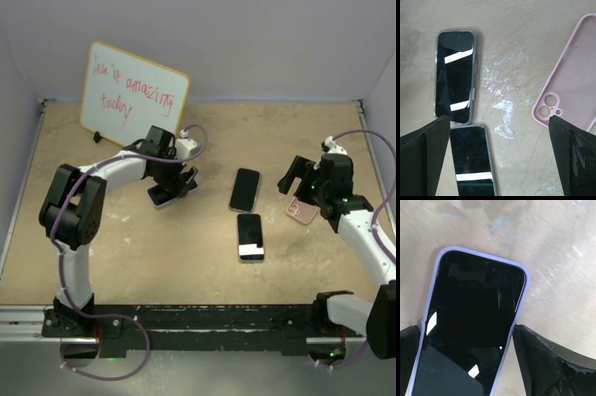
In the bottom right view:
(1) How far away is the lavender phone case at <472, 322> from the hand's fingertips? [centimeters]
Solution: 0.8 centimeters
